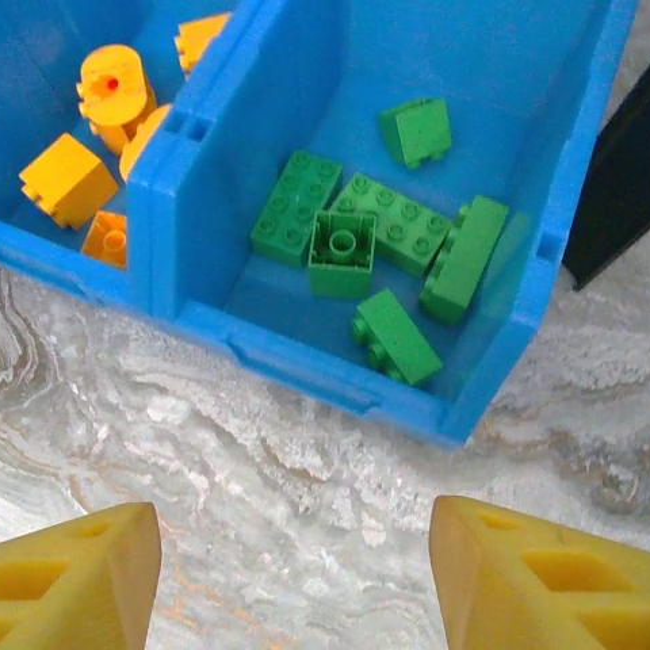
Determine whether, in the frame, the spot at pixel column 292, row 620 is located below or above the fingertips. The spot at pixel column 292, row 620 appears below the fingertips in the frame.
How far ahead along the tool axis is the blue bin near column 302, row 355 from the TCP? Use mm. 141 mm from the fingertips.
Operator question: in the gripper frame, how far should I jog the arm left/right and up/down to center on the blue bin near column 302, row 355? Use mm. Move the gripper 5 mm right and 42 mm down.
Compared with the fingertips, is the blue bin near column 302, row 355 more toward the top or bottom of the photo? The blue bin near column 302, row 355 is closer to the top edge than the fingertips.
